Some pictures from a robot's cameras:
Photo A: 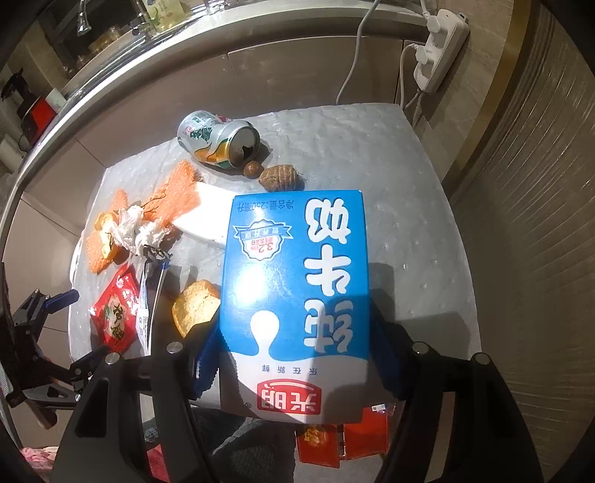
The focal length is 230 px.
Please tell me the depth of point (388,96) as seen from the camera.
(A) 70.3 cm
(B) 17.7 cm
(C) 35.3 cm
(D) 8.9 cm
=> (C)
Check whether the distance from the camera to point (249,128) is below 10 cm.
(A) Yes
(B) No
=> (B)
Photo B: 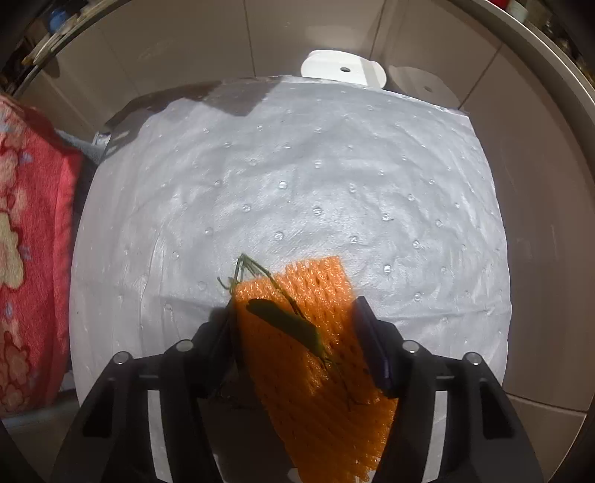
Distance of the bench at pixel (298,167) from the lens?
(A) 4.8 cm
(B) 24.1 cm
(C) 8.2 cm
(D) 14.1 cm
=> (D)
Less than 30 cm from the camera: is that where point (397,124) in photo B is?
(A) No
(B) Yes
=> (B)
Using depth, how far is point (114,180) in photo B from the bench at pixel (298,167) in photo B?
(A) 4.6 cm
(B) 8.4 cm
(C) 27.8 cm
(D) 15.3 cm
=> (D)
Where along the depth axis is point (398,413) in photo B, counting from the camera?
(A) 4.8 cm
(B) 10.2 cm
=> (A)
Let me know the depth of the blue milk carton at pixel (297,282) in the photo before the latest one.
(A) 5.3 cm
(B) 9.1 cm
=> (B)
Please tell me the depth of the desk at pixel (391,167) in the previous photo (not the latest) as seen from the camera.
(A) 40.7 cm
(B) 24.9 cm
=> (B)
